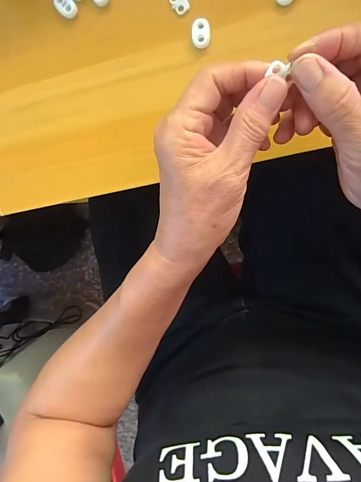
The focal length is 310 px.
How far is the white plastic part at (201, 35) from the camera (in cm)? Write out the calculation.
Edges: (200, 17), (200, 49)
Actual span ~ 2.7 cm
Apparent span = 49 - 17 = 32 px
Distance = focal length * actual span / apparent span = 310 * 2.7 / 32 = 26.2 cm
